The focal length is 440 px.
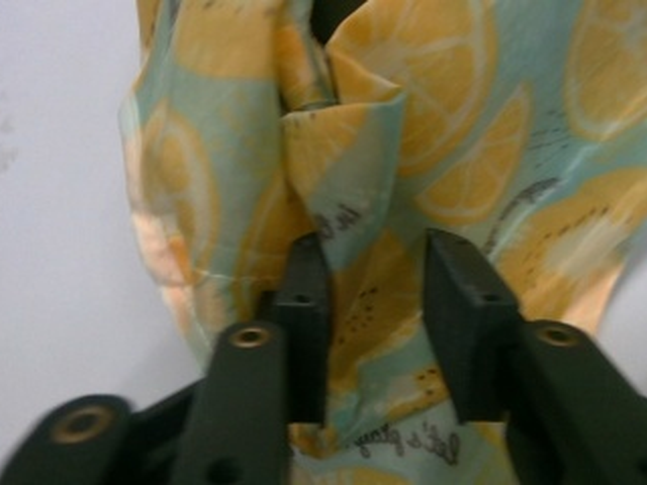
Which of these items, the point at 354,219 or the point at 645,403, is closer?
the point at 645,403

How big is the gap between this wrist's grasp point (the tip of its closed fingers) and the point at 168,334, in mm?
73

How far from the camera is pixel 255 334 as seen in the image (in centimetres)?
7.3

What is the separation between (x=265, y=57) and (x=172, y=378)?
102 millimetres

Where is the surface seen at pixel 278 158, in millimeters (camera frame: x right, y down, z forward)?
(-9, -16, 85)

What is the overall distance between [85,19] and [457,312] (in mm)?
250

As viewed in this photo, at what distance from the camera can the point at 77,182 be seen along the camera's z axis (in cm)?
18.4

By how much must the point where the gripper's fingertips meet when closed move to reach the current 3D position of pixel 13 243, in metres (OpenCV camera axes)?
(-0.138, -0.007, 0.067)

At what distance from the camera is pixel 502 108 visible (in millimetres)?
95

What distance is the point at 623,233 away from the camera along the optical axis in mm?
95

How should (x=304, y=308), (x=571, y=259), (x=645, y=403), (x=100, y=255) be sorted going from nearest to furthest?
(x=645, y=403) → (x=304, y=308) → (x=571, y=259) → (x=100, y=255)

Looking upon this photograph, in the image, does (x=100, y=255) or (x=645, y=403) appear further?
(x=100, y=255)

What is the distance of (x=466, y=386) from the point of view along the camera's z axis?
0.250 ft

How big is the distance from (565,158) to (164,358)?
0.420 feet

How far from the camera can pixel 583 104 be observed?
0.10 m

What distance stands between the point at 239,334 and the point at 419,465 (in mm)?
49

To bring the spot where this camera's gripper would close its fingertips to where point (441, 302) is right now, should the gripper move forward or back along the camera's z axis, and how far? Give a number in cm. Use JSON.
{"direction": "back", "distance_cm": 2.5}

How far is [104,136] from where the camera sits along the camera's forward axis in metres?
0.19

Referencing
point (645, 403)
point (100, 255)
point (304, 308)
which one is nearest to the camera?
point (645, 403)

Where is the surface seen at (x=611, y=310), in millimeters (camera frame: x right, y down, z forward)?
(71, 17, 106)

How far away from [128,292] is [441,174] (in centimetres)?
11.5

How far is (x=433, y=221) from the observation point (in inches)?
4.02

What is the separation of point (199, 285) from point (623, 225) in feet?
0.31

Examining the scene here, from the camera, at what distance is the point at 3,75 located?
231 millimetres

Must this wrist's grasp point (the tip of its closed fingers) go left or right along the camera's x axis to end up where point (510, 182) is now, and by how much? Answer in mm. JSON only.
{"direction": "right", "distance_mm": 32}

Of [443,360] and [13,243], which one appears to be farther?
[13,243]

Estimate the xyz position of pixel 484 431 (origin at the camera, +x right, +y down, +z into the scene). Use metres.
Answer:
(0.032, 0.038, 0.087)
